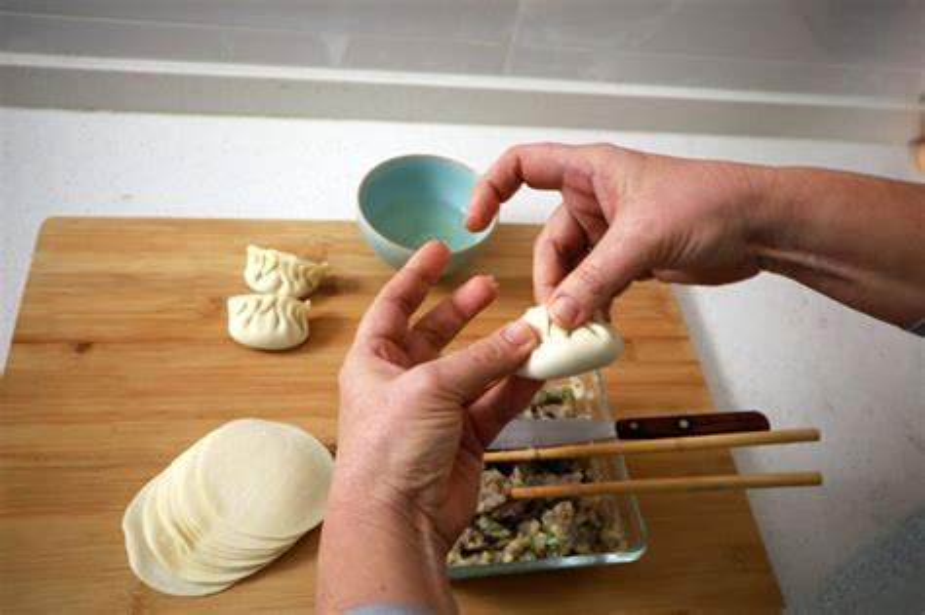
What's the actual width across the blue ceramic bowl at (420, 209) (cm)? -> 11.7 centimeters
What is the depth value of the blue ceramic bowl at (420, 209) (cm)? -> 82.5 centimeters
How wide must the gripper open to fit around the glass dish (cm)? -> 12.0 centimeters
How broad is the raw dumpling dough at (227, 506) (cm)? -> 9.3 centimeters
How long is the raw dumpling dough at (227, 506) in reality (cm)? -> 14.9 centimeters
